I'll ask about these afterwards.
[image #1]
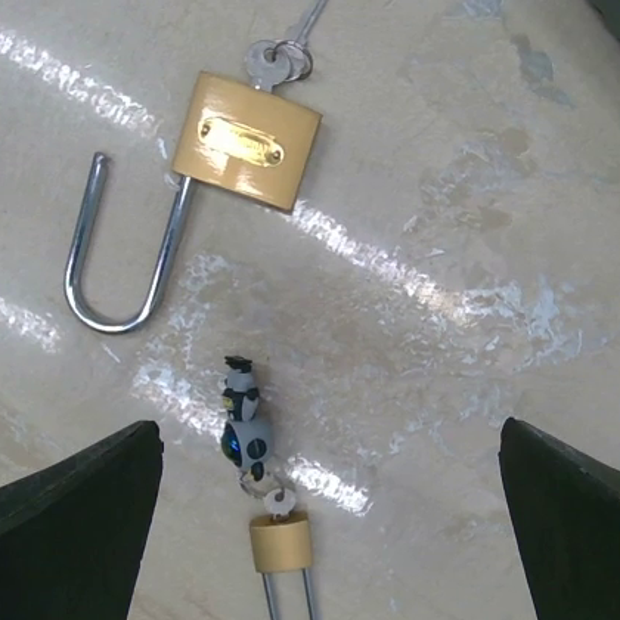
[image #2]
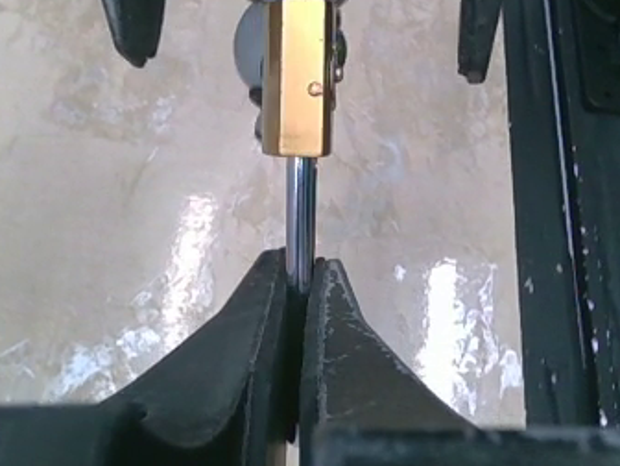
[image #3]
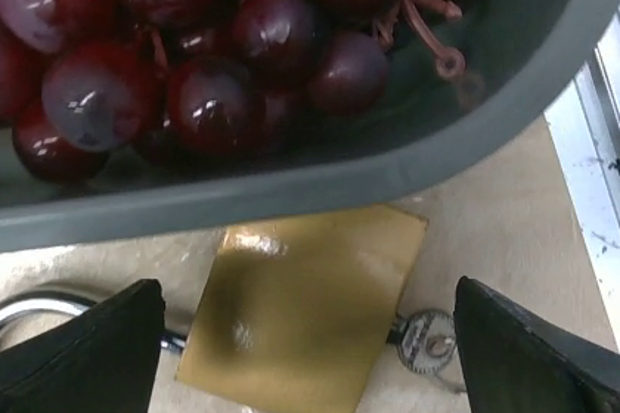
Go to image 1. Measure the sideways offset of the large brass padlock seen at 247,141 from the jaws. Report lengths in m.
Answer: 0.037 m to the left
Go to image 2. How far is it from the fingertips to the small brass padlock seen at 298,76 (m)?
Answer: 0.046 m
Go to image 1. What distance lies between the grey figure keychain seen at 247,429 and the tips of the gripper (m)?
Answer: 0.122 m
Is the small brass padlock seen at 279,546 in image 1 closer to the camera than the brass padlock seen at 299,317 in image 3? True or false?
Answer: False
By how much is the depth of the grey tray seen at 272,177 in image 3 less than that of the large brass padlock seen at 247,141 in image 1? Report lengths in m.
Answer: 0.147 m
